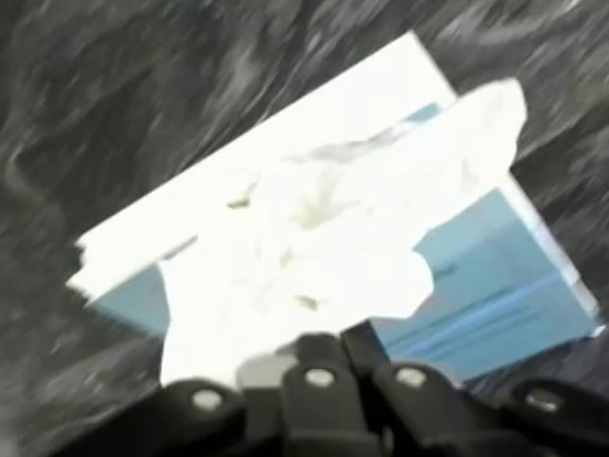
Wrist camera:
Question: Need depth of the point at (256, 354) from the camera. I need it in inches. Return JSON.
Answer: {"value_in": 5.9}

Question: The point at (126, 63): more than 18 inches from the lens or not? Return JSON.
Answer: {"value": false}

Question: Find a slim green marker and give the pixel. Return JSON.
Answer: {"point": null}

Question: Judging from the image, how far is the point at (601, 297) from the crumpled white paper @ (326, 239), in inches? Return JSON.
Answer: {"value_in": 14.6}

